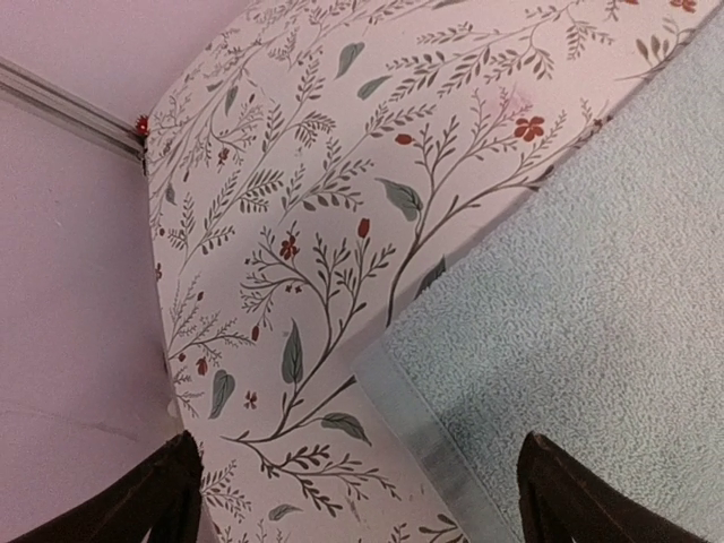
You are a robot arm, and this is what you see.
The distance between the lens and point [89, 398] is 24.0 cm.
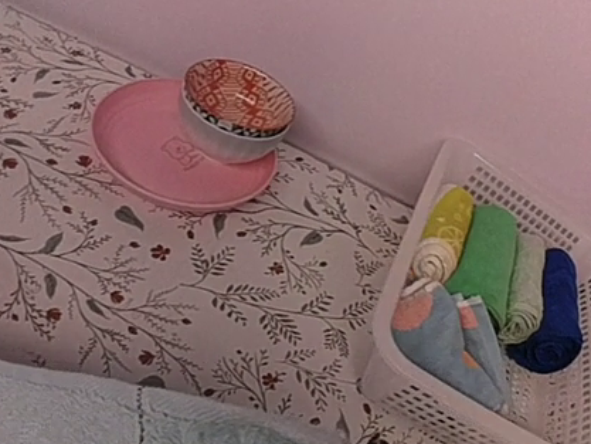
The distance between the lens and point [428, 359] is 36.9 cm.
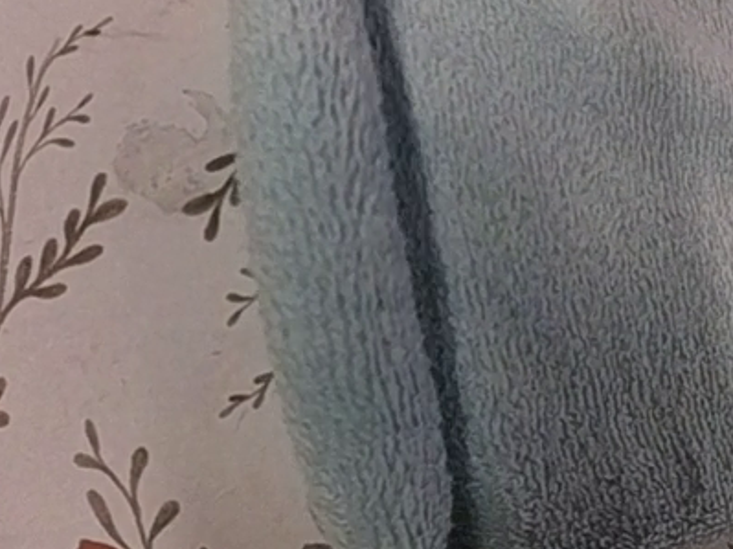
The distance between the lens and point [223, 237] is 10.7 cm.
